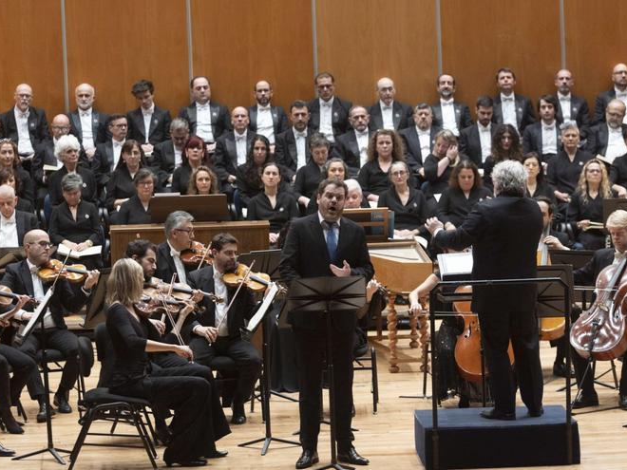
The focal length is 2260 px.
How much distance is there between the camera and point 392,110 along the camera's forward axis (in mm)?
22139

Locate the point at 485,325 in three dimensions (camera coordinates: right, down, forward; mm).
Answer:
(771, 404, 10123)

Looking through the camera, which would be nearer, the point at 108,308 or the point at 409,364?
the point at 108,308

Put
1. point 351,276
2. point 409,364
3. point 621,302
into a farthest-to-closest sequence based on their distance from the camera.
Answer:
1. point 409,364
2. point 621,302
3. point 351,276

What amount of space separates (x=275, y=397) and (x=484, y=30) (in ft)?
35.0

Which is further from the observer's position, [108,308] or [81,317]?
[81,317]

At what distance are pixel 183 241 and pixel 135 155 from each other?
19.5ft

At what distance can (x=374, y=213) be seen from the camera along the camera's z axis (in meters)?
15.8

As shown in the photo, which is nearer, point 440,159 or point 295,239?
point 295,239

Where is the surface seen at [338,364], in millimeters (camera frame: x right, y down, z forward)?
(115, 589, 10320)

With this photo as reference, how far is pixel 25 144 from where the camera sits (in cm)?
2149

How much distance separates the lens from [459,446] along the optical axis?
32.9 feet

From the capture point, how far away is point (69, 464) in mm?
10588

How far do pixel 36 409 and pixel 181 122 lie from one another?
297 inches

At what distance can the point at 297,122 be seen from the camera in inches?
829

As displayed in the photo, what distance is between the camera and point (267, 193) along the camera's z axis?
18782 mm

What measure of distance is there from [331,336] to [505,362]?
0.79 metres

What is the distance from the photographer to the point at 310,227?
1065 centimetres

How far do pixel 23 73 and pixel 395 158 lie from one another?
16.6 ft

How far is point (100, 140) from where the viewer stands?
2154cm

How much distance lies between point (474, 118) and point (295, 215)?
16.4 ft

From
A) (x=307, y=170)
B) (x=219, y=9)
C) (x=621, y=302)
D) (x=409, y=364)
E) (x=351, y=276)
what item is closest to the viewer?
(x=351, y=276)

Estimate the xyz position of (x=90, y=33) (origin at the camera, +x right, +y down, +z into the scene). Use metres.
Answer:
(-2.28, -2.06, 23.21)
